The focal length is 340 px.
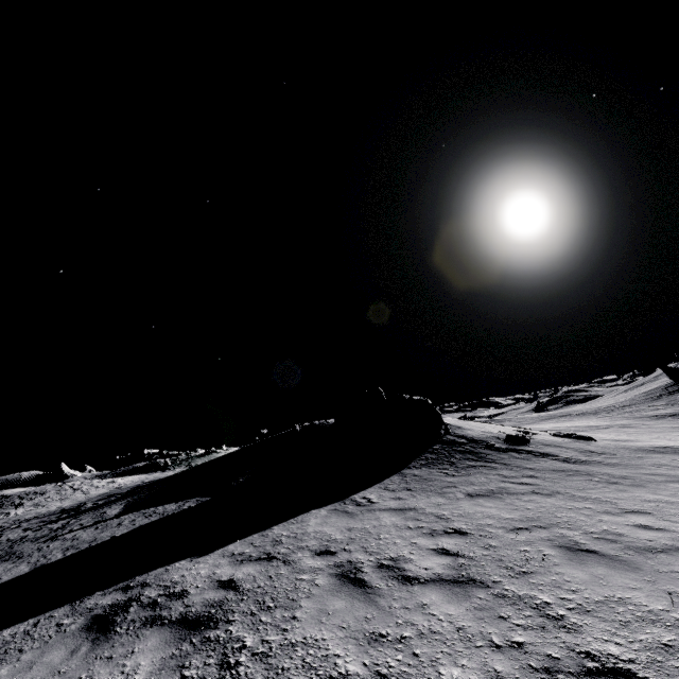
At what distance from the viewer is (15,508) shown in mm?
28516

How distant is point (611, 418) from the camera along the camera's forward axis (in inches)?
1486

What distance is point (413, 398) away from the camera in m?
19.7

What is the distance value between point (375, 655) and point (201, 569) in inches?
188

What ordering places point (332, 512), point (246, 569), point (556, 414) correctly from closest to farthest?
point (246, 569), point (332, 512), point (556, 414)

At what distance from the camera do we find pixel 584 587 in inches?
195

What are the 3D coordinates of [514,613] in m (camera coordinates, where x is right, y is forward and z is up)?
(2.32, 4.52, -3.65)

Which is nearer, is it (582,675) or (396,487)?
(582,675)

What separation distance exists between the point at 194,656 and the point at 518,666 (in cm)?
392

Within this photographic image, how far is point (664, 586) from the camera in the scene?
479 cm

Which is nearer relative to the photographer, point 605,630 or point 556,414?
point 605,630

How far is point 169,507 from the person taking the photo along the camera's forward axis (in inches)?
551

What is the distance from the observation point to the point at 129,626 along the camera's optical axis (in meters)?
5.36

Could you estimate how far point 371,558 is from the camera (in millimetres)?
6598

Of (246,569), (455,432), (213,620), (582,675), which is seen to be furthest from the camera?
(455,432)

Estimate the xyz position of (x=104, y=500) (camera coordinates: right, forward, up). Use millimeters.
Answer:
(-14568, 21047, -9964)

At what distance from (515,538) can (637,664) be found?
3462mm

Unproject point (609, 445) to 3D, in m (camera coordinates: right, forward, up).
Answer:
(13.17, 16.56, -5.15)

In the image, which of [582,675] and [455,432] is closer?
[582,675]

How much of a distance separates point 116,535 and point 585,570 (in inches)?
511

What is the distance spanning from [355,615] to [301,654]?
97cm

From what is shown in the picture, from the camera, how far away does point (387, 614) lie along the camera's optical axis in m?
4.78

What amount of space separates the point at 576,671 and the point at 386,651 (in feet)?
6.50
